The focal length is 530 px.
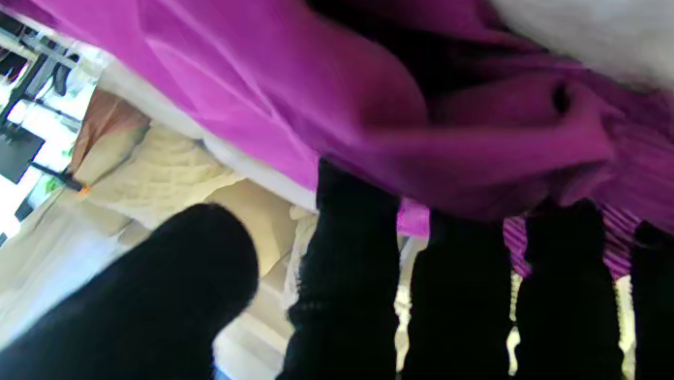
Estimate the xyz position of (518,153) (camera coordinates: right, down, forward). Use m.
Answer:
(0.035, -0.007, 0.098)

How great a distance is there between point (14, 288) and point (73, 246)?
0.413 ft

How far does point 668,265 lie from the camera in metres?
0.108

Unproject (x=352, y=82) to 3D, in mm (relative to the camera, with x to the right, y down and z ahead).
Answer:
(3, -19, 97)

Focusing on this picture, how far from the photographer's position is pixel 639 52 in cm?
9.5

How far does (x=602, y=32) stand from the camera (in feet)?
0.315

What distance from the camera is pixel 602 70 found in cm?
10.4

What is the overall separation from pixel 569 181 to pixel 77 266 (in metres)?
1.048

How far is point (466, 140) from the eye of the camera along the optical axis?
0.325 ft

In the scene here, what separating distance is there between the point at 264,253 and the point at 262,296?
8.5 centimetres

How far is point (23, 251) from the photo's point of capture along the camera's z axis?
3.497 feet

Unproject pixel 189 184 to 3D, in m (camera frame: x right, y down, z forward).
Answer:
(-0.269, -0.009, 1.058)

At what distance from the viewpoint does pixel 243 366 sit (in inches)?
29.32

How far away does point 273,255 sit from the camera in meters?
0.876

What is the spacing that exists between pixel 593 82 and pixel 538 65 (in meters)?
0.012

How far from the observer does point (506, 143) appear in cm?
9.8

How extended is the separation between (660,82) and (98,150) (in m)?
1.087
